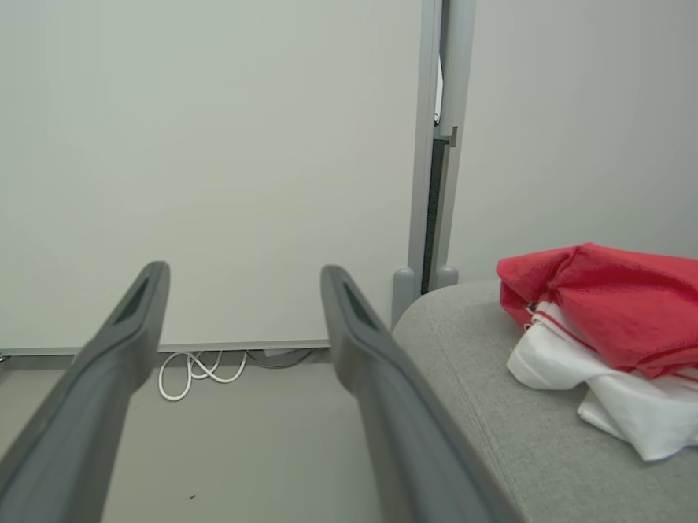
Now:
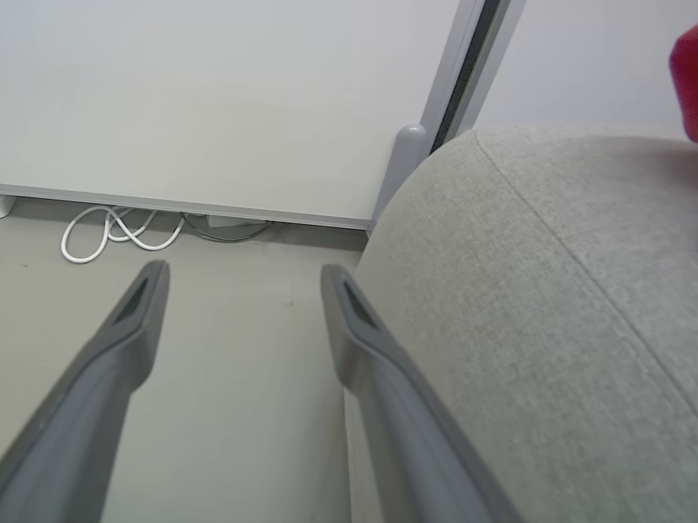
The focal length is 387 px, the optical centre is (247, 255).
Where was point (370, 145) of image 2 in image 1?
[375, 285]
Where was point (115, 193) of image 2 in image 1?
[192, 341]
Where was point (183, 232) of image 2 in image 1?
[247, 364]
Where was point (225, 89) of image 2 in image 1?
[267, 265]
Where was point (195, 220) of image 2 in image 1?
[255, 353]
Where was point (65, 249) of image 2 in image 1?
[162, 390]
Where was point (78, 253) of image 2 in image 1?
[172, 392]
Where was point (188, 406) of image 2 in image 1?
[276, 504]
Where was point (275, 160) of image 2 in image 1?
[308, 304]
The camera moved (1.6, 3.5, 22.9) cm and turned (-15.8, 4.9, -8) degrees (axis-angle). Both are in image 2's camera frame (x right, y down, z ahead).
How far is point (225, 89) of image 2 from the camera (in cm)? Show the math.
In image 1: (267, 265)
Lens distortion: small
Without the rotation = (267, 265) rotated by (15.8, -4.9, 8) degrees = (240, 157)
Parallax in y = 157 - 89 = 68 px
Pixels from centre = 157 - 255 = -98 px
Depth = (focal length * move down - pixels from centre * move ahead) / parallax = (387 * 3.5 - (-98) * 22.9) / 68 = (1354.5 - (-2244.2)) / 68 = 3598.7 / 68 = 52.9 cm
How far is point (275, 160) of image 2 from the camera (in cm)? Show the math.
In image 1: (308, 304)
Lens distortion: small
Without the rotation = (308, 304) rotated by (15.8, -4.9, 8) degrees = (275, 203)
Parallax in y = 203 - 160 = 43 px
Pixels from centre = 203 - 255 = -52 px
Depth = (focal length * move down - pixels from centre * move ahead) / parallax = (387 * 3.5 - (-52) * 22.9) / 43 = (1354.5 - (-1190.8)) / 43 = 2545.3 / 43 = 59.2 cm
